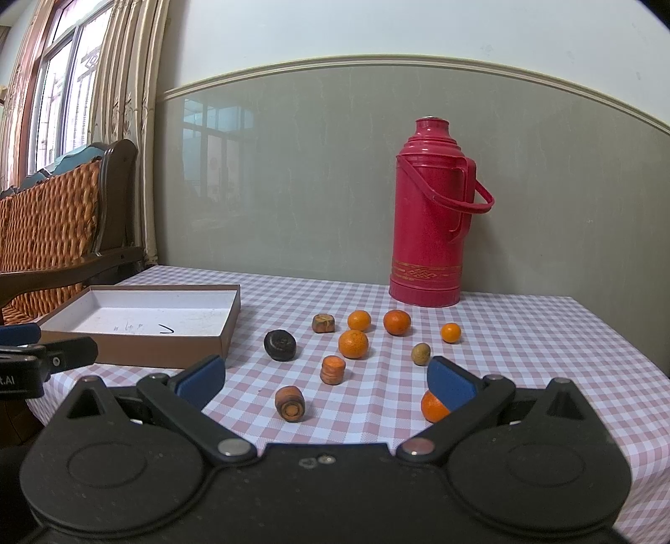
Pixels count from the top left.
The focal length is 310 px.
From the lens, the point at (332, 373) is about 33.4 cm away.
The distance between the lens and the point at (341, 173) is 69.8 cm.
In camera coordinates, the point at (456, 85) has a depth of 57.3 cm.
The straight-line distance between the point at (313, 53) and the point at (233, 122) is 28.3 cm.
